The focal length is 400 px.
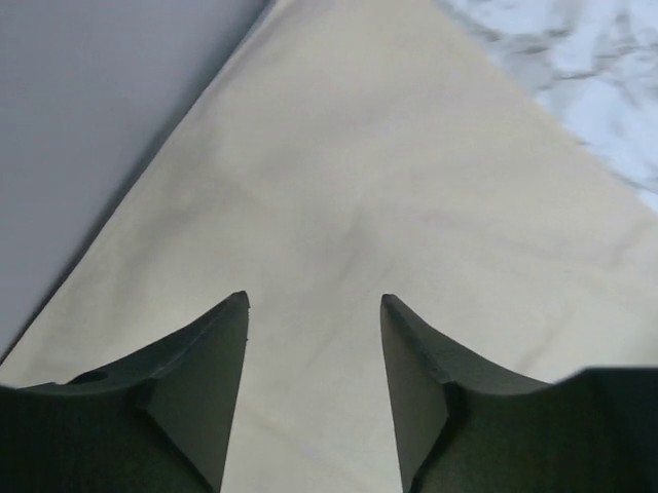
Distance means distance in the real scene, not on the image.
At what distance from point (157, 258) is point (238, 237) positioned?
0.054 meters

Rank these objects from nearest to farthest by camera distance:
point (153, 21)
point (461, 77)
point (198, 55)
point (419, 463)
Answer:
point (419, 463)
point (153, 21)
point (198, 55)
point (461, 77)

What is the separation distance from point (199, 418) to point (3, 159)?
0.568ft

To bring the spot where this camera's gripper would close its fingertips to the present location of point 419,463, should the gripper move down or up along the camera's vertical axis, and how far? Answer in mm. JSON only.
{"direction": "down", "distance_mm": 27}

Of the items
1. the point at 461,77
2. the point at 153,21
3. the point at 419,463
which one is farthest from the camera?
the point at 461,77

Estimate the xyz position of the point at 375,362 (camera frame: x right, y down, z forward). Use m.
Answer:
(0.031, 0.080, 0.290)

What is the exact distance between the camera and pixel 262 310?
0.907ft

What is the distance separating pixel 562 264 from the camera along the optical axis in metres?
0.299

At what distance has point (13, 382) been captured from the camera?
267mm

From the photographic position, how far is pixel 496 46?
0.275m

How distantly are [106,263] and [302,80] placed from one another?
0.579ft

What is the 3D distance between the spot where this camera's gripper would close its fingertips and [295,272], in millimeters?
128

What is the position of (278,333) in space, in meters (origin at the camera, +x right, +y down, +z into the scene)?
(-0.038, 0.057, 0.279)

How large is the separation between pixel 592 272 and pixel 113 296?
0.345 meters

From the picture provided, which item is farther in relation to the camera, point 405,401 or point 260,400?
point 260,400

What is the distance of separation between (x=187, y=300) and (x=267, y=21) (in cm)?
19.1

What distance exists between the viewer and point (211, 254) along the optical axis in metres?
0.268

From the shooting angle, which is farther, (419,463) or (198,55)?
(198,55)

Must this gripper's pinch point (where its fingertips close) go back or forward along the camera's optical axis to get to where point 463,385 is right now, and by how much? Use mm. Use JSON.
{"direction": "back", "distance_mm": 83}

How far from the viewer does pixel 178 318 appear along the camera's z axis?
0.888ft

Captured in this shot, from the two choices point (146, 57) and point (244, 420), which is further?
point (244, 420)

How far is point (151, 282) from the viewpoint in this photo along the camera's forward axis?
0.873ft

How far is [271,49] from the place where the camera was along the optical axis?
0.850 feet

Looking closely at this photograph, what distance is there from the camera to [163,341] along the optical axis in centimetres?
9.9

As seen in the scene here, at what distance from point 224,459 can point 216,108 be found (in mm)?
214

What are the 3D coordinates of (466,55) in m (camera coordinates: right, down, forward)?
(0.091, -0.134, 0.273)

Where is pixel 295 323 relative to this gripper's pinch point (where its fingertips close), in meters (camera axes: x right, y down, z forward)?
(-0.019, 0.031, 0.131)
